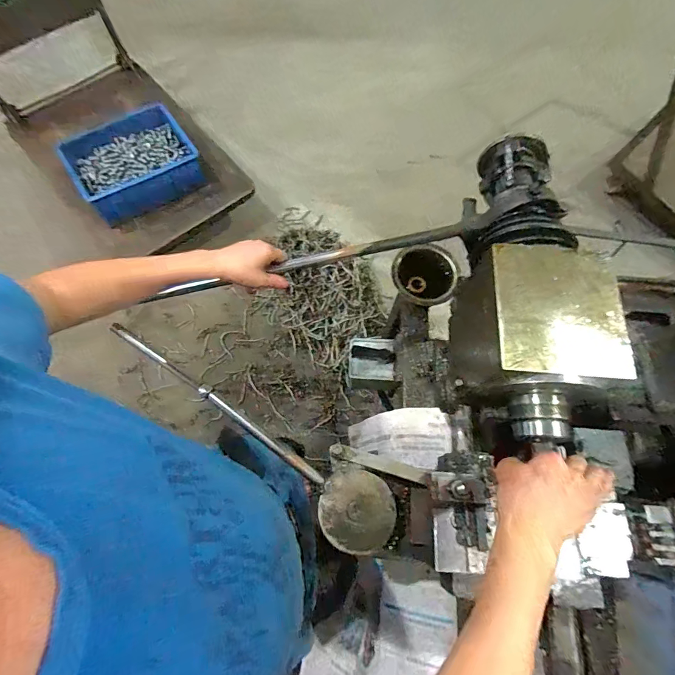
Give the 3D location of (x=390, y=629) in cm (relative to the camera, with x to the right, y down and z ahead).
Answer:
(8.4, 46.3, 62.1)

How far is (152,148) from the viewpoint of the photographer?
143.7 cm

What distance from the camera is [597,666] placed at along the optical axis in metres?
0.59

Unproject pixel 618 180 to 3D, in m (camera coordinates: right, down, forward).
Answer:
(1.251, -0.698, 1.749)

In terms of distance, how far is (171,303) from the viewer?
155.0 cm

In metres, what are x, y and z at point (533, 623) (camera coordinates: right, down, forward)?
(0.161, 0.234, 0.321)

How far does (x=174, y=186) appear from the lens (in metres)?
1.42

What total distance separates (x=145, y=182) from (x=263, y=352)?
2.384 ft

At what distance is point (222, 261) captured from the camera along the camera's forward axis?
531 mm

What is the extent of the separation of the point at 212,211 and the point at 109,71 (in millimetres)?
883

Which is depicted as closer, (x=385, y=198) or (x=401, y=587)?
(x=401, y=587)

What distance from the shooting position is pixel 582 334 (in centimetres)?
46.8

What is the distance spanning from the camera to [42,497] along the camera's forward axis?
0.675 feet

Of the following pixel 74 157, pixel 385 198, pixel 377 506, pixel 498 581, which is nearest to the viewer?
pixel 498 581

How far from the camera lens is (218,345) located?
151.9cm

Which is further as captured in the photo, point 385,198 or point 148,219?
point 385,198

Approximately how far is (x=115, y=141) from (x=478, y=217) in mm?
1387

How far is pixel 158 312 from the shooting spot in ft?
5.04

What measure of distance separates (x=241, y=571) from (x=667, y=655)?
626 mm

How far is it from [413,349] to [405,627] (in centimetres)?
45.9

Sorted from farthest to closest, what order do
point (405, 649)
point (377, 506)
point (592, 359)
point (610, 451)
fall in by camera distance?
point (610, 451) > point (405, 649) > point (377, 506) > point (592, 359)

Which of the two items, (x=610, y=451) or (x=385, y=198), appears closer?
(x=610, y=451)

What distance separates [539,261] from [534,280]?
0.03 meters
